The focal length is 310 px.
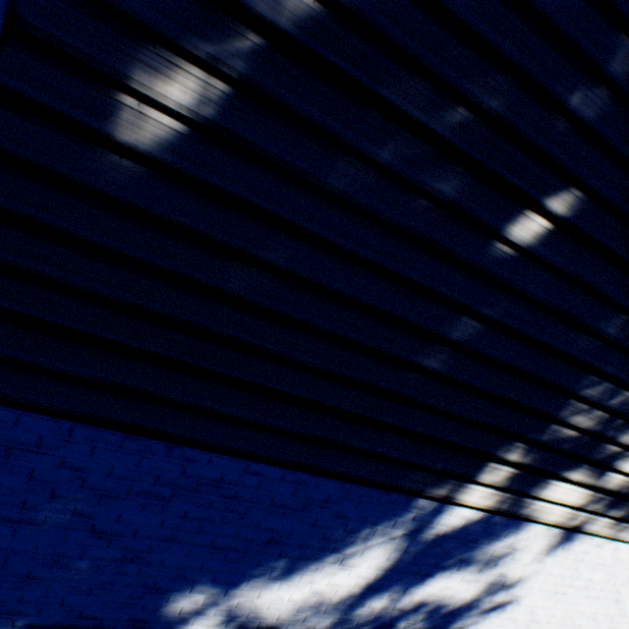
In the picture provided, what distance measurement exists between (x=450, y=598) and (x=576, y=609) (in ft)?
4.21

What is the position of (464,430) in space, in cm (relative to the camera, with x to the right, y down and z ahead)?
(78, 61, 164)

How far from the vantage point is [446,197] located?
123 cm

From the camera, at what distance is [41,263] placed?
1.04m

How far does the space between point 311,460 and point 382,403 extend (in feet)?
1.45

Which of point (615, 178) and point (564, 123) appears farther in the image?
point (615, 178)

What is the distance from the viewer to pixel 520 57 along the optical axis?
3.67 feet

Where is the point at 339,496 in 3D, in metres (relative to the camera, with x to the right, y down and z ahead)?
(0.13, 0.94, 1.62)

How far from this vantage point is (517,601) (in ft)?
7.43

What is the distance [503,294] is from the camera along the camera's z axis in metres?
1.42

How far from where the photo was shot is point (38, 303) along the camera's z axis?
3.53ft

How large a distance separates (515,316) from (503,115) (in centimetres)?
84

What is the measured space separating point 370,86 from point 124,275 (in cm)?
106

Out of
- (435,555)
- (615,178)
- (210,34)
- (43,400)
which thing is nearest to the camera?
(210,34)

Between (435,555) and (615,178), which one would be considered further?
(435,555)

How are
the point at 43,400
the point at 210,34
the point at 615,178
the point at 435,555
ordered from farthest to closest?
the point at 435,555, the point at 615,178, the point at 43,400, the point at 210,34

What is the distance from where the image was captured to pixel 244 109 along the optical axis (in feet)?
3.32

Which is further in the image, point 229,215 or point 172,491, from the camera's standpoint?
point 172,491

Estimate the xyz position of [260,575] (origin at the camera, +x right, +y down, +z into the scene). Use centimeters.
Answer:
(-29, 140, 169)

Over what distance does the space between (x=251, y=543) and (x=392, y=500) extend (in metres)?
0.77

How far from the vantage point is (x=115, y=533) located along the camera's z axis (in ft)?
4.69

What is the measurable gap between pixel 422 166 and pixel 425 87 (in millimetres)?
249

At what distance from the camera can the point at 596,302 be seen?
5.03 feet
